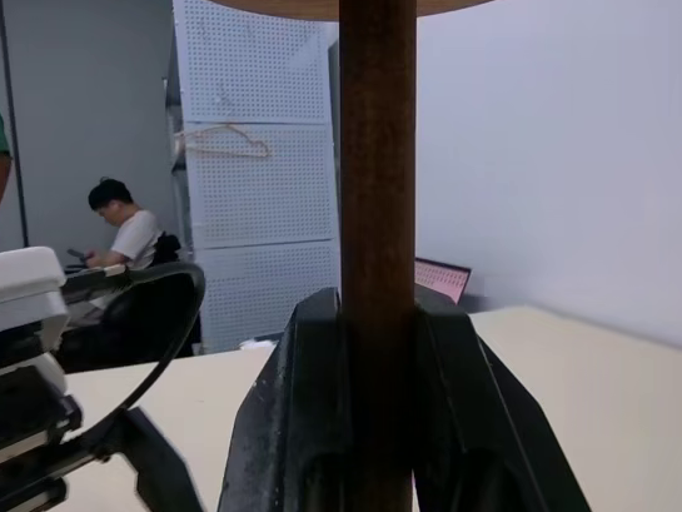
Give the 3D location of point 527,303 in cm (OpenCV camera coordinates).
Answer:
(32.4, 8.3, 87.3)

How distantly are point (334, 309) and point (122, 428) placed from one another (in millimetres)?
172

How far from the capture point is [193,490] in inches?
7.67

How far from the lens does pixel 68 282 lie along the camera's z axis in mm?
205

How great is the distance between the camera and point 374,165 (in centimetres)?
7.7

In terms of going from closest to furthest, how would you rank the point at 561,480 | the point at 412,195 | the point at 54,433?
the point at 561,480
the point at 412,195
the point at 54,433

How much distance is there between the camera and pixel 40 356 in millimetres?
189

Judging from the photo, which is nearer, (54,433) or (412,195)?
(412,195)

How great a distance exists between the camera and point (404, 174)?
78mm

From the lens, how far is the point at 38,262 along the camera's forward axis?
17.7cm

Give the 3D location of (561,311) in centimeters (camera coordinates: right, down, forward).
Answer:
(36.3, 9.1, 82.8)

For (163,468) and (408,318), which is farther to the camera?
(163,468)

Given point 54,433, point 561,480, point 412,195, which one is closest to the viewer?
point 561,480

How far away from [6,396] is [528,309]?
2.632 feet

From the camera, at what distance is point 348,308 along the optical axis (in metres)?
0.079

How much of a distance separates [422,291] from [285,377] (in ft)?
0.106

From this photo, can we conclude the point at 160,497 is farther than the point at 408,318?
Yes

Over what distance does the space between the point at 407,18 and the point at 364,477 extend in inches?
2.93

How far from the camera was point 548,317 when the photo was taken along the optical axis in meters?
0.812

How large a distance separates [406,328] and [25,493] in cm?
19.0

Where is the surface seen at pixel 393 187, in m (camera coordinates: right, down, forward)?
(0.008, -0.011, 0.077)

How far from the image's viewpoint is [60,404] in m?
0.186

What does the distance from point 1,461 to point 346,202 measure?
0.588 feet
